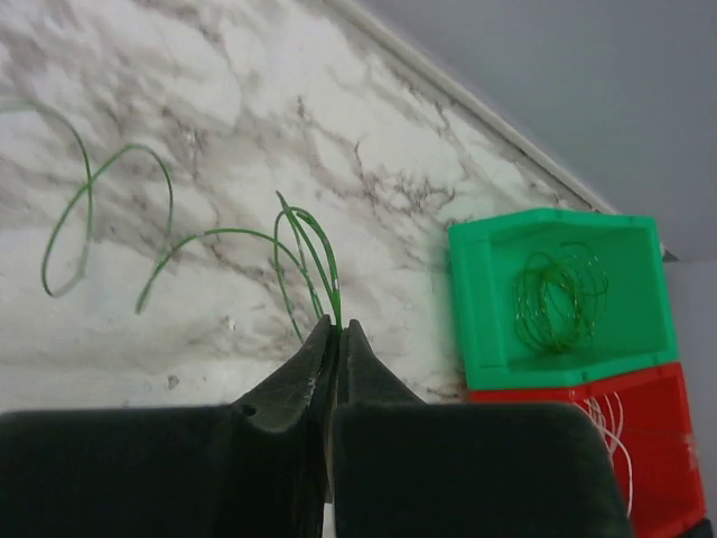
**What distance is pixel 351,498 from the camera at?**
3.0 cm

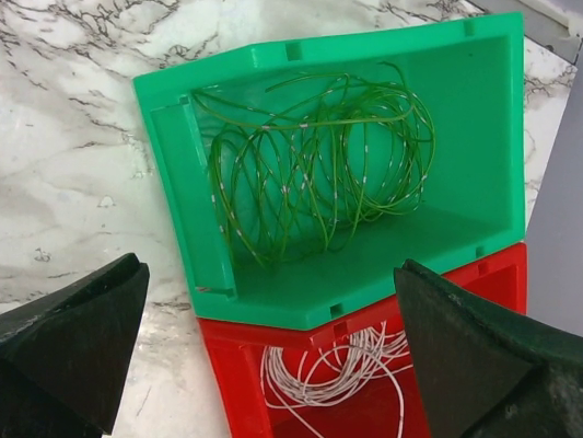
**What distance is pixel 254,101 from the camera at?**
23.8 cm

